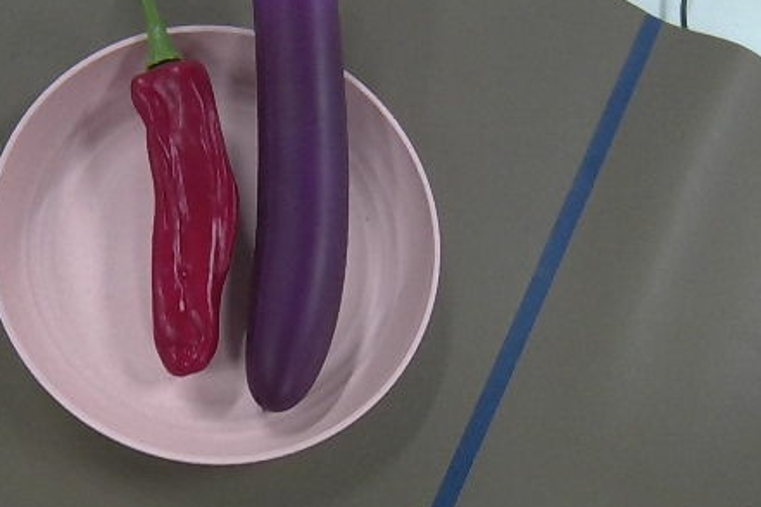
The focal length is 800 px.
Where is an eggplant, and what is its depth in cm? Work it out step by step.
Position in the image: (301, 237)
Edge pixels: (258, 182), (348, 183)
Span in the image = √((348 - 258)² + (183 - 182)²) = 90 px
Real span ≈ 3.8 cm
Distance from the camera = focal length · real span / span in the image = 800 · 3.8 / 90 = 33.8 cm
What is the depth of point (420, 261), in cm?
36.6
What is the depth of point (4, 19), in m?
0.377
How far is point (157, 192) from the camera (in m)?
0.341
